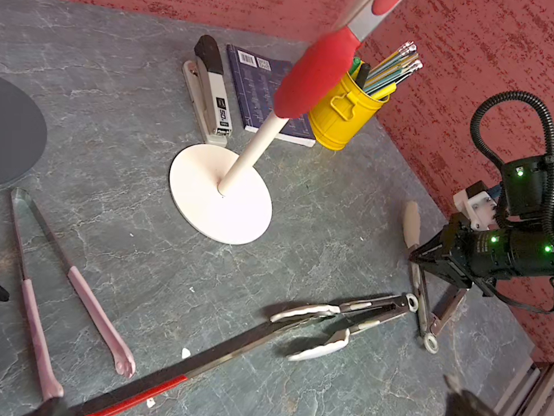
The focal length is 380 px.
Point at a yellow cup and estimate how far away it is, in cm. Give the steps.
Pixel: (348, 108)
Endpoints: (316, 140), (362, 91)
Apparent span = sqrt((362 - 316)^2 + (140 - 91)^2) = 67 px
Physical span ≈ 10.7 cm
Distance from the camera = focal length * physical span / apparent span = 380 * 10.7 / 67 = 60.7 cm
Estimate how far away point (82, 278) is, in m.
0.323
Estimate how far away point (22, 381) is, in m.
0.279
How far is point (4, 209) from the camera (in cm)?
33.6
